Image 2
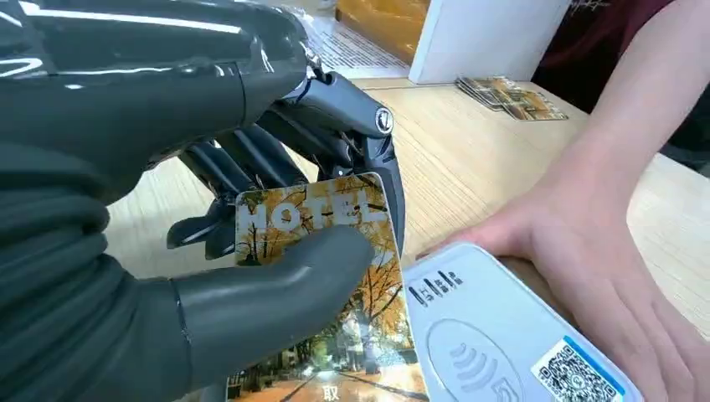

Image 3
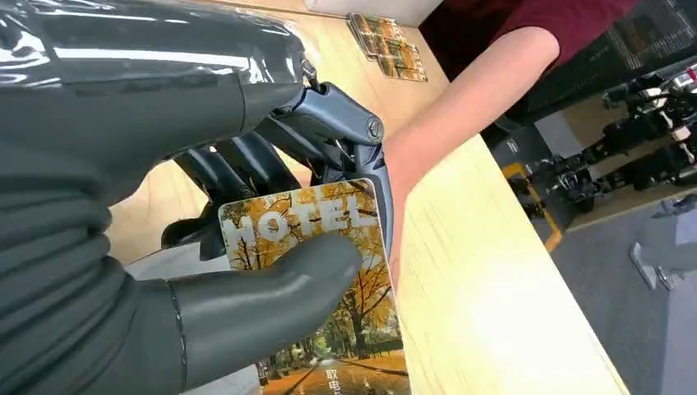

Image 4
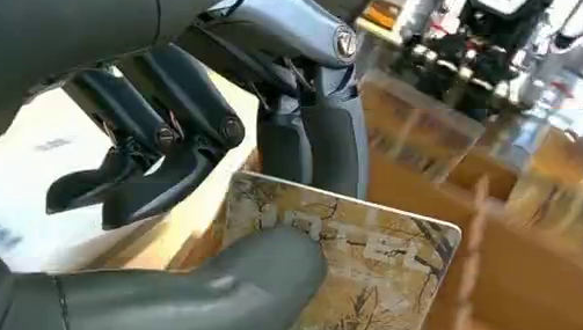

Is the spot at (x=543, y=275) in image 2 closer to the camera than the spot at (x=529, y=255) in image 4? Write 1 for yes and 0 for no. 1
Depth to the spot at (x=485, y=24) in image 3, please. 50.1cm
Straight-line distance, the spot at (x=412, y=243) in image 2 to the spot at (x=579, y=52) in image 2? 45.4cm
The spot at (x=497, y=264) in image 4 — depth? 21.3cm
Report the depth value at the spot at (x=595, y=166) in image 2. 21.9cm
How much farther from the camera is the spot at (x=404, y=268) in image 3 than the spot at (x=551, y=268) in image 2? 15.9cm
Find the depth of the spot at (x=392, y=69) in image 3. 39.8cm
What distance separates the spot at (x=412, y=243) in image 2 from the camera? 19.2cm
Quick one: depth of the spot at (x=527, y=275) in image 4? 21.1cm
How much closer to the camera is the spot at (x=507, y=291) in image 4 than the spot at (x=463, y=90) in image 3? 14.9cm
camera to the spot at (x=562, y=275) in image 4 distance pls 20.6cm
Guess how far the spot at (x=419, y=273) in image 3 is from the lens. 34.0cm
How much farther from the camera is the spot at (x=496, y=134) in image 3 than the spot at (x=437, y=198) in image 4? 46.9cm
